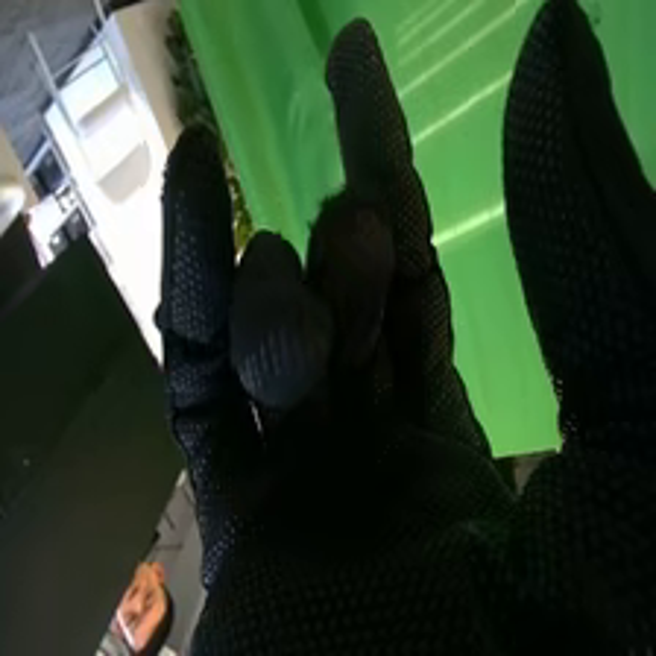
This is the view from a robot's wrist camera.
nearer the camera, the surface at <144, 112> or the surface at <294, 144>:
the surface at <294, 144>
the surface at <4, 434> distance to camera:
56cm
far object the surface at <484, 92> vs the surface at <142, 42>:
the surface at <142, 42>
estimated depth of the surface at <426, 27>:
77cm
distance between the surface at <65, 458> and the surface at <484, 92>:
98cm
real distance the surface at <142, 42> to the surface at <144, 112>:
34cm
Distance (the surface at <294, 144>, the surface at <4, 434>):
72cm
